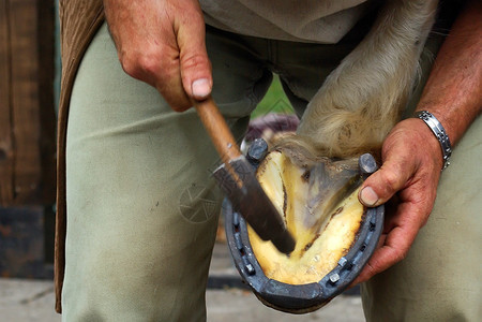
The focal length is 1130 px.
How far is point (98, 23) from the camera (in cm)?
112.3
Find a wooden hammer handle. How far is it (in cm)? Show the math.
Pixel: (217, 129)
Edge pixels: (201, 101), (232, 158)
Size in the image = sqrt((232 - 201)**2 + (158 - 101)**2) = 65 px
Actual size ~ 5.5 cm
Depth = focal length * actual size / size in the image = 1130 * 5.5 / 65 = 95.6 cm
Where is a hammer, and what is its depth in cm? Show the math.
Pixel: (242, 180)
Edge pixels: (198, 101), (286, 253)
Size in the image = sqrt((286 - 198)**2 + (253 - 101)**2) = 176 px
Actual size ~ 14.6 cm
Depth = focal length * actual size / size in the image = 1130 * 14.6 / 176 = 93.7 cm
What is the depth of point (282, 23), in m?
1.093
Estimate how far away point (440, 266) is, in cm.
105.2
